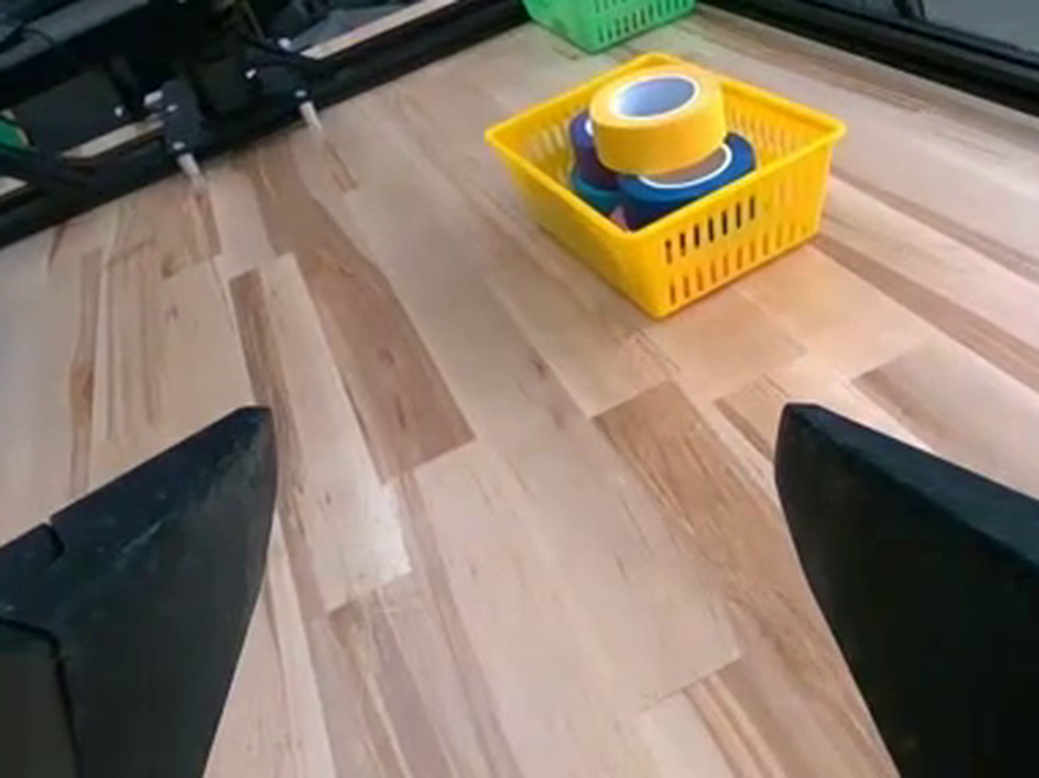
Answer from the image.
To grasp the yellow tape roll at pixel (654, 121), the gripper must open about 57 mm.
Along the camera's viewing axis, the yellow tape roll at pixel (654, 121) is 382 mm out.
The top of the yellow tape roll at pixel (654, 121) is 77 mm above the table.
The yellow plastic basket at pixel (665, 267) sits 374 mm from the camera.
